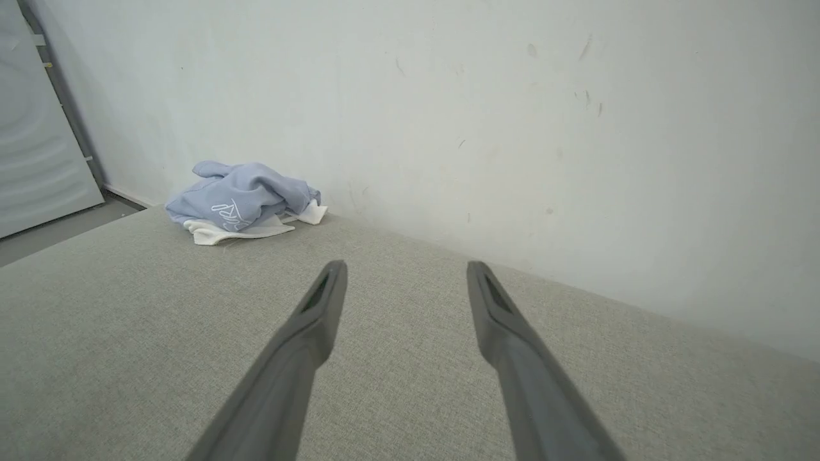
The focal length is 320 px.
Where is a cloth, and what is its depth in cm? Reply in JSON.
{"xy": [240, 191], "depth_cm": 40.5}
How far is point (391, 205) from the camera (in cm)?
63.1
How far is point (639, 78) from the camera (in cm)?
35.6
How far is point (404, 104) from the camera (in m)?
0.52
